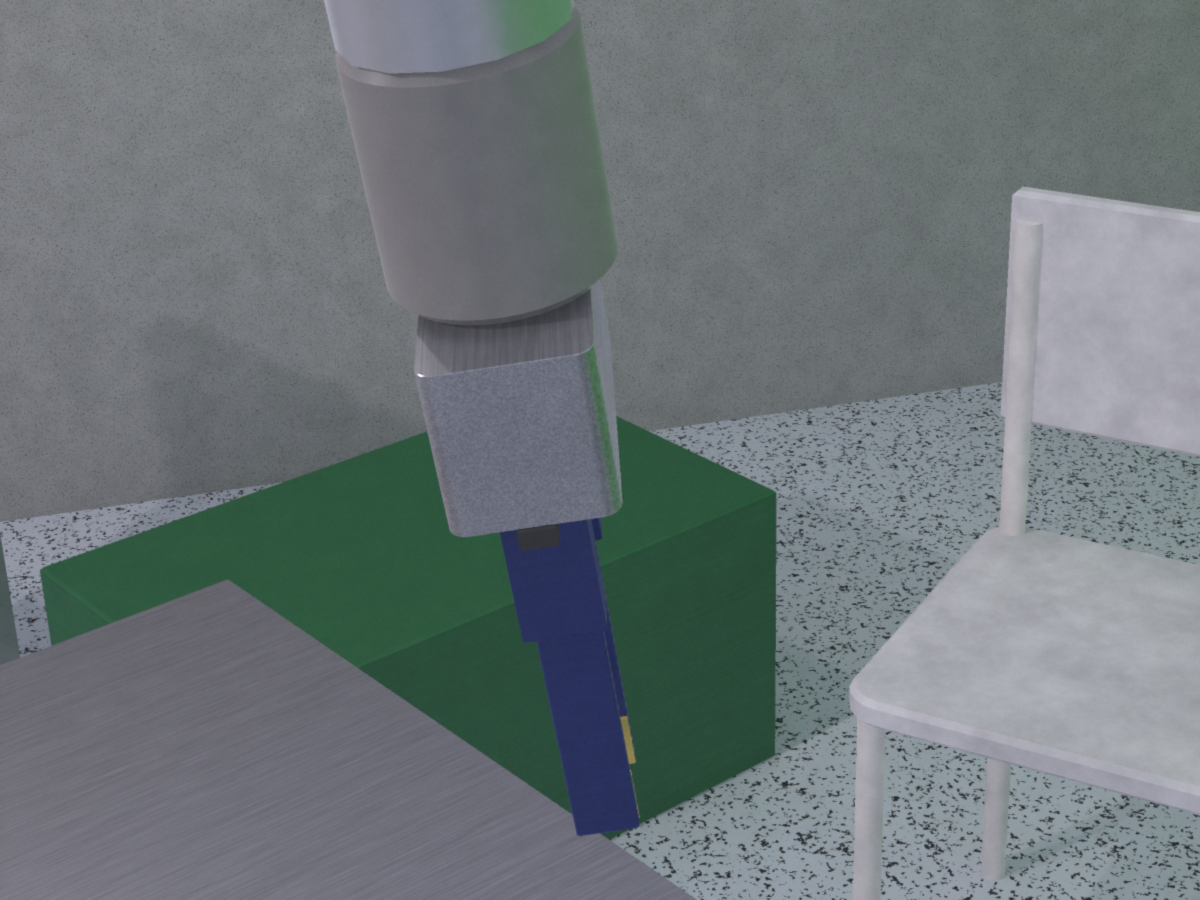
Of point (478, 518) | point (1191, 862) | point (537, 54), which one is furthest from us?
point (1191, 862)

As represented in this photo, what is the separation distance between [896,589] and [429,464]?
0.823 m

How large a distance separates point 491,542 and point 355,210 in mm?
1042

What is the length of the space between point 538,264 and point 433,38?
0.061m

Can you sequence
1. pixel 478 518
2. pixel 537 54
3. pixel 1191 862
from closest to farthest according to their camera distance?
pixel 537 54
pixel 478 518
pixel 1191 862

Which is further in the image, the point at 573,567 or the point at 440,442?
the point at 573,567

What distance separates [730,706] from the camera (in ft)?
9.256

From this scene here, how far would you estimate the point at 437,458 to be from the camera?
0.531m

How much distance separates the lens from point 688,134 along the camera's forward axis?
11.887ft

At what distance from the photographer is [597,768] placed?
24.24 inches

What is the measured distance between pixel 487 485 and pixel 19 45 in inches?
115.71

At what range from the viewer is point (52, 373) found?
11.513ft

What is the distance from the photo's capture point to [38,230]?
341.0cm

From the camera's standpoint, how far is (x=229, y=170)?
345.0 cm

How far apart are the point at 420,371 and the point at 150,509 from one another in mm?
3168

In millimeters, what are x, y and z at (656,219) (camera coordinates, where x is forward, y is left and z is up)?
(3670, -92, 376)

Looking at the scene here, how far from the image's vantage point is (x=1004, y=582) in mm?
2372

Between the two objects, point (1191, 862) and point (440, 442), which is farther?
point (1191, 862)

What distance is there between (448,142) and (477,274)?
3.4 centimetres

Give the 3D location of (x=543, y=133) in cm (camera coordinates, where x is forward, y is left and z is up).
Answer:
(51.3, 1.3, 7.2)

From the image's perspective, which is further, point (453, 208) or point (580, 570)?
point (580, 570)

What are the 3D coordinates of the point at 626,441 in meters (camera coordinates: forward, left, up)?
(2.883, -0.034, 0.011)

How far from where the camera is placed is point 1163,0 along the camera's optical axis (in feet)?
12.293
